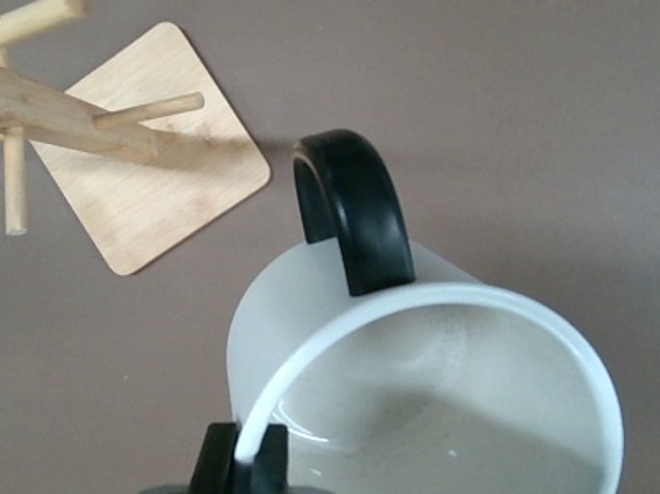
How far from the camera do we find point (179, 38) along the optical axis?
1.710 feet

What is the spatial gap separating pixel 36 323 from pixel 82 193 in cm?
12.4

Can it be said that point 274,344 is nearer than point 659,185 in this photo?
Yes

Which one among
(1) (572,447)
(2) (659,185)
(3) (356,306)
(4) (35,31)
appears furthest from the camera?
(2) (659,185)

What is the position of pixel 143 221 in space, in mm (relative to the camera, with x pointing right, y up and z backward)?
(-158, 21, -527)

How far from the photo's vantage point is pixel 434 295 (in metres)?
0.137

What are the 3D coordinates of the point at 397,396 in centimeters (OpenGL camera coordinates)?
(2.3, -5.2, -22.4)

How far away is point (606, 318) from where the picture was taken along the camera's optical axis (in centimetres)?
52.5

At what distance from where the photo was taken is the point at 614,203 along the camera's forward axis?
1.709 ft

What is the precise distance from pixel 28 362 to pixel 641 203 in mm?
533

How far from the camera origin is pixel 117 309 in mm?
540

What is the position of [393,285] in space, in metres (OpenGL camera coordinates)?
(0.014, -0.008, -0.142)

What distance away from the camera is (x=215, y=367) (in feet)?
1.769

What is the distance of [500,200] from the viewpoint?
524mm

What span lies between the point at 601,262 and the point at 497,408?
1.195ft

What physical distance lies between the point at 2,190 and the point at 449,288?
1.689ft

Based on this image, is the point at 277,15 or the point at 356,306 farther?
the point at 277,15

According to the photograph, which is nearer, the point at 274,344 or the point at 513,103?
the point at 274,344

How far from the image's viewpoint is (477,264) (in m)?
0.528

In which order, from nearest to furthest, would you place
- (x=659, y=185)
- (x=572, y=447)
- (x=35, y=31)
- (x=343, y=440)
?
(x=572, y=447)
(x=35, y=31)
(x=343, y=440)
(x=659, y=185)

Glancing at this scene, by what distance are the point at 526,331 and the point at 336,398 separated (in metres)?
0.075

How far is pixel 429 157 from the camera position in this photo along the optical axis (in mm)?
525

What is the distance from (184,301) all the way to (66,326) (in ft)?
0.358
